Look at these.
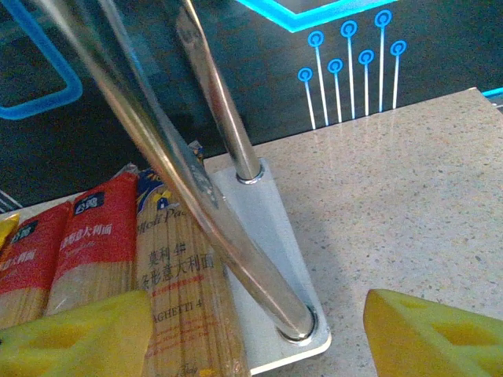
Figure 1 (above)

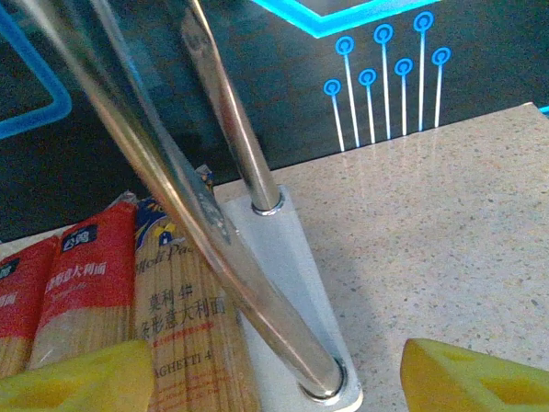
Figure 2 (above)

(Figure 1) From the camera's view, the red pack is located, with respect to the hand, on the left.
